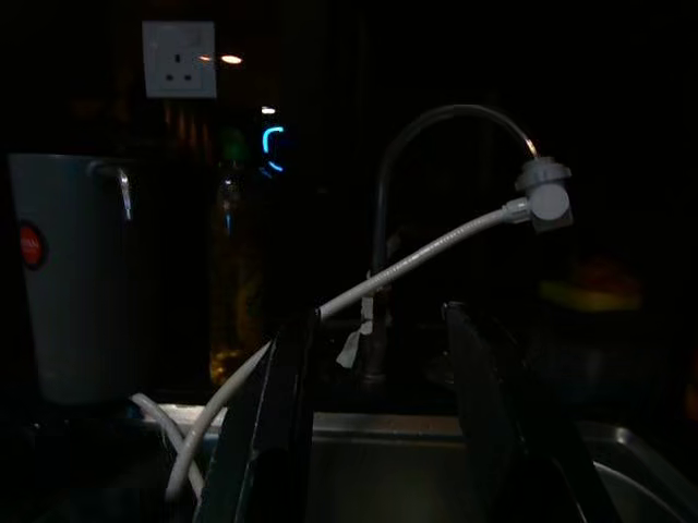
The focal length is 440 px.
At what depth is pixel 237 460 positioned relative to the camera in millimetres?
64

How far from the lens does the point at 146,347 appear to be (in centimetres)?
45.8

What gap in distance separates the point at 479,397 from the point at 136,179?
41.0 centimetres

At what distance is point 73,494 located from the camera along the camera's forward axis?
13.95 inches

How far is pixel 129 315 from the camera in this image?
43.4 centimetres

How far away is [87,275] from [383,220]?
0.286 meters

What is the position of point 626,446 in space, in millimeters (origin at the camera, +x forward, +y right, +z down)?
(433, 277, 192)

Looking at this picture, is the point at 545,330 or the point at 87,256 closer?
the point at 87,256

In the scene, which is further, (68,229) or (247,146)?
(247,146)

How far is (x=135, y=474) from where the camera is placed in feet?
1.273

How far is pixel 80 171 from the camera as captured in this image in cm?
38.6

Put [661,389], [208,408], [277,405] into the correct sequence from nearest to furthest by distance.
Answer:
[277,405] < [208,408] < [661,389]

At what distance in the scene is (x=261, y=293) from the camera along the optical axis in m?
0.487

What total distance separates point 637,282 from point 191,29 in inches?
21.32

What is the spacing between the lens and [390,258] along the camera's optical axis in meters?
0.501

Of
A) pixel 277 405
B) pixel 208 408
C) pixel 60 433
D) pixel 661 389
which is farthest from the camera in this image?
pixel 661 389

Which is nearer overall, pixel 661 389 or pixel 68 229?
pixel 68 229

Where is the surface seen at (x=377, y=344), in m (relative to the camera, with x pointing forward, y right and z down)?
(0.441, 0.032, 0.092)

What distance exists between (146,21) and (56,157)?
0.674 feet

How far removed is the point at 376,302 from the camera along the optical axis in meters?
0.442

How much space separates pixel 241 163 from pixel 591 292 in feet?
1.263

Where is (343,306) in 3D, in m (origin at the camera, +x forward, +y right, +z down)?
(0.372, -0.003, 0.045)
